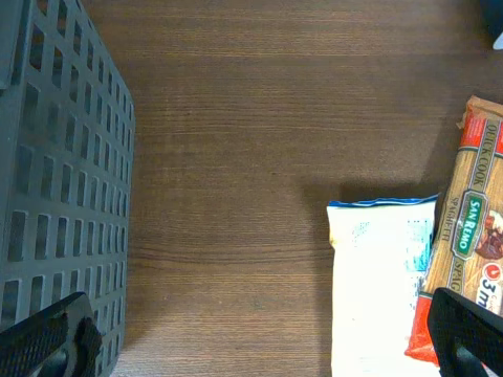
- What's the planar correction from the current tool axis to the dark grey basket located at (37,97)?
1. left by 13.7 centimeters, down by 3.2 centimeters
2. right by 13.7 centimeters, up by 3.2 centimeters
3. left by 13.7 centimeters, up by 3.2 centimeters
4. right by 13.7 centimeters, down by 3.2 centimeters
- 3
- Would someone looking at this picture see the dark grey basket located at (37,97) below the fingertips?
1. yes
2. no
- 2
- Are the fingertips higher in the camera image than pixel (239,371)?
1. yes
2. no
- 1
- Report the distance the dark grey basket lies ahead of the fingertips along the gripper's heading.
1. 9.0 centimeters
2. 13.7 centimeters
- 2
